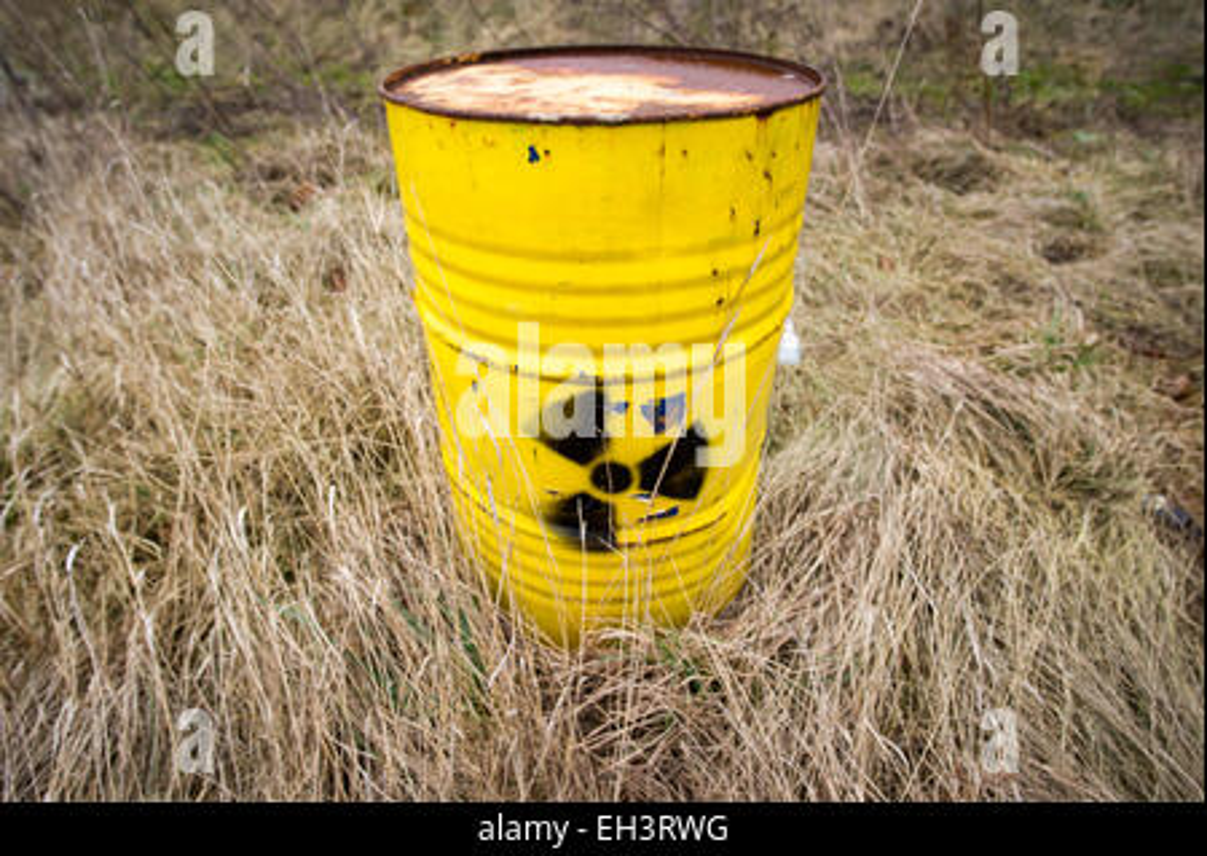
Operator: Is the breadth of the yellow barrel seen at column 602, row 309 smaller than 92 centimetres?
Robot: Yes
Operator: What's the camera's distance to the yellow barrel seen at column 602, row 309, in cm? A rough figure will do. Don't use digits.
Robot: One hundred eleven centimetres
